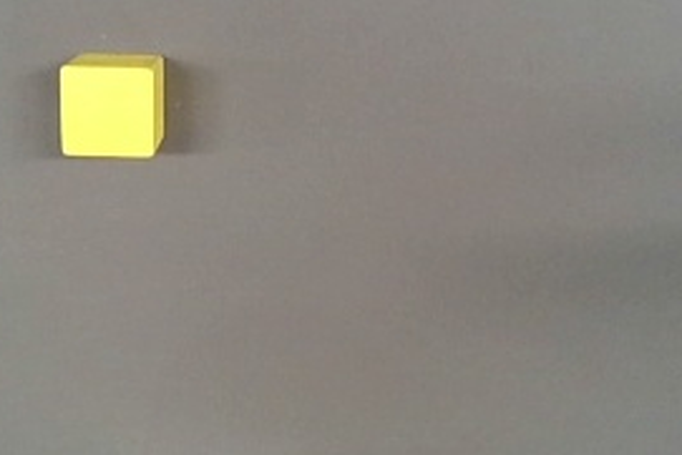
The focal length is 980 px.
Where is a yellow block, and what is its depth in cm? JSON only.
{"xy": [111, 94], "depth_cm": 51.3}
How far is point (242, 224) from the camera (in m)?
0.58
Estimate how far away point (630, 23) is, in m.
0.54
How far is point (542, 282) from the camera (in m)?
0.58
